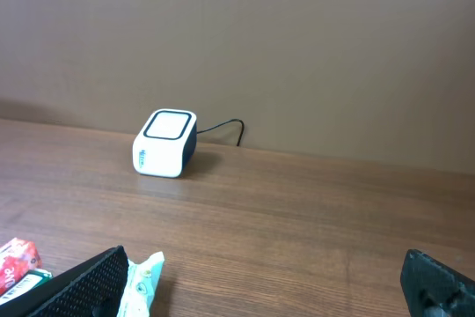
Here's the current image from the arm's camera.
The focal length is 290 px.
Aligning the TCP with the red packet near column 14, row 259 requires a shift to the left.
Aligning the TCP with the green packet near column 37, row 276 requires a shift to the left.
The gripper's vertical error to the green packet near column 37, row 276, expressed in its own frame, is 14 cm down.
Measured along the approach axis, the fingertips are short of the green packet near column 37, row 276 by 12 cm.
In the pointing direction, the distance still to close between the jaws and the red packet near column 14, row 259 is 12 cm.
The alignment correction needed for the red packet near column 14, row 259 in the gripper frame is 23 cm left and 12 cm down.
